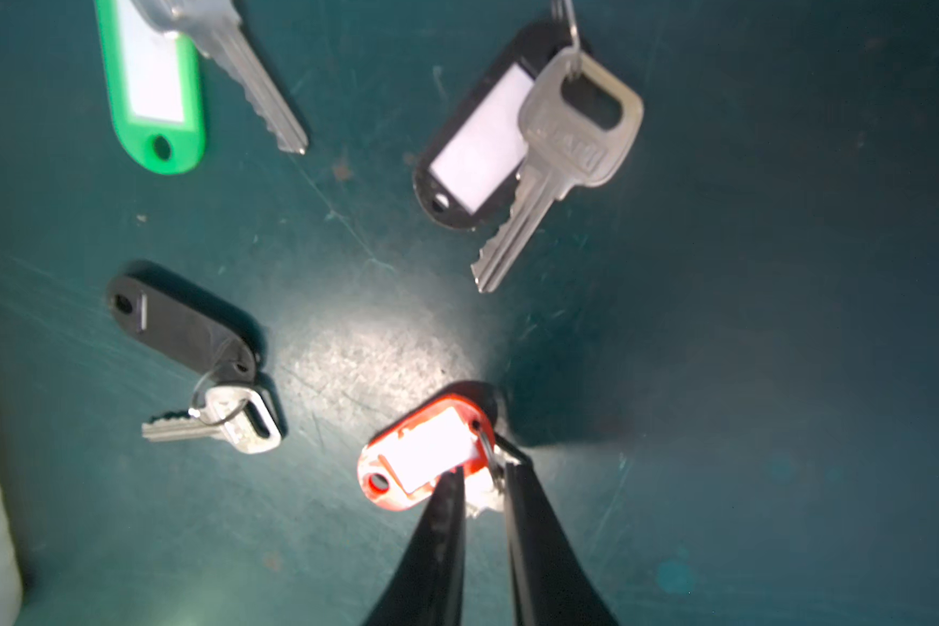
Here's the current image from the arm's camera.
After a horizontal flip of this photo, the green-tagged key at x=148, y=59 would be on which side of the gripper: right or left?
right

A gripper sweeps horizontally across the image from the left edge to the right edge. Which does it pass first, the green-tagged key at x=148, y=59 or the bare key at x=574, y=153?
the green-tagged key

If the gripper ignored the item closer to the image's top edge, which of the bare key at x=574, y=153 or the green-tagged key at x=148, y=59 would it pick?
the bare key

